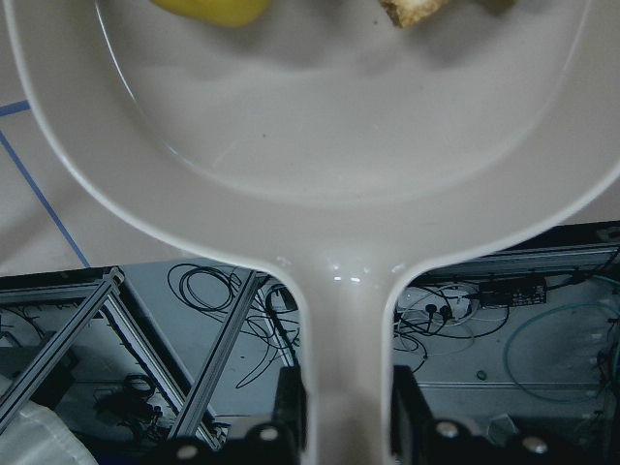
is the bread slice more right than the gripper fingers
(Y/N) Y
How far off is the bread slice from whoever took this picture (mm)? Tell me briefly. About 166mm from the camera.
